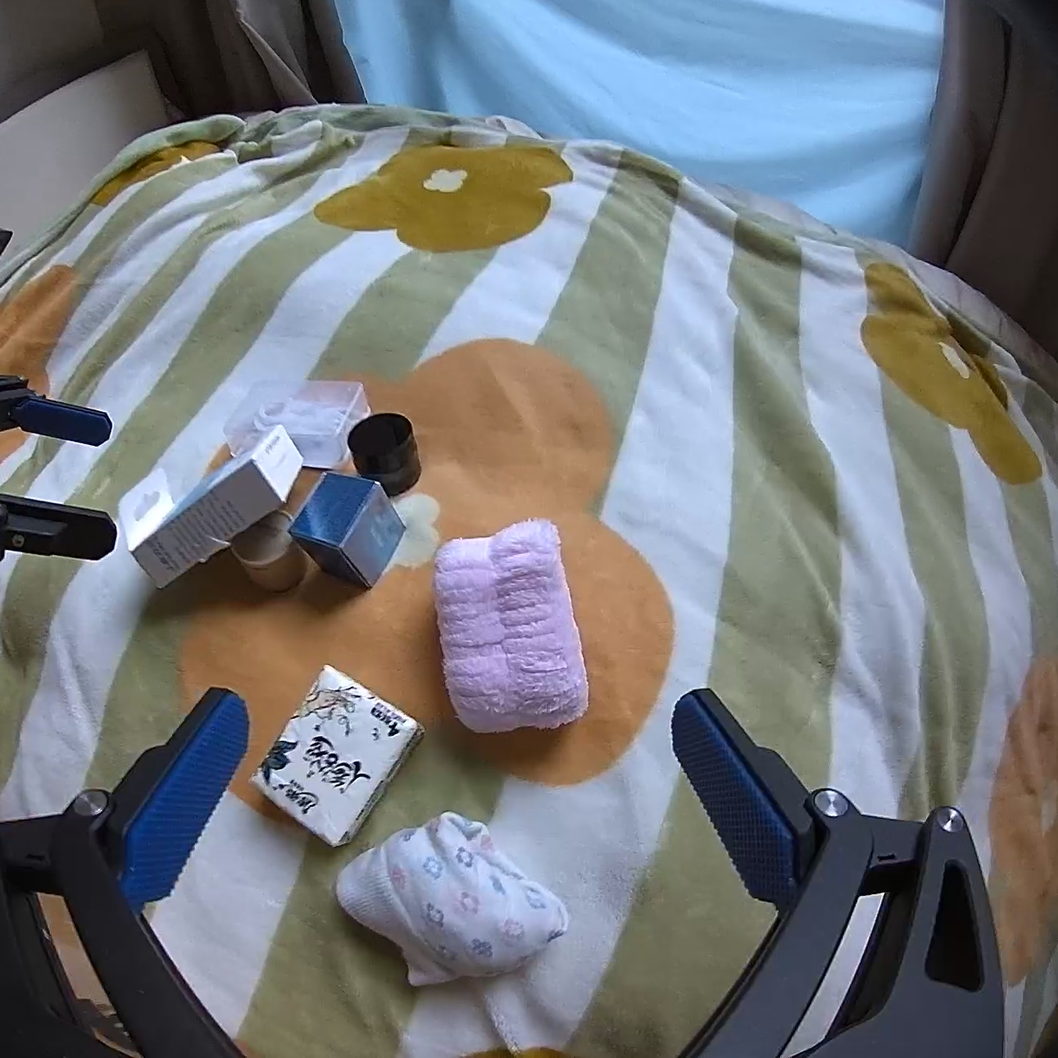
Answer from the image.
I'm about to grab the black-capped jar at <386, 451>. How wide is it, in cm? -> 3.3 cm
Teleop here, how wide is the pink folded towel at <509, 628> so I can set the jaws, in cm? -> 5.2 cm
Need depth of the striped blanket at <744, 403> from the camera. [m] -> 0.278 m
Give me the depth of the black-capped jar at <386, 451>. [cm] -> 24.6 cm
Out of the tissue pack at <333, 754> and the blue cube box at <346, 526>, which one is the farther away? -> the blue cube box
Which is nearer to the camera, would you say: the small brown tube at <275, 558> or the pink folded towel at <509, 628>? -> the pink folded towel
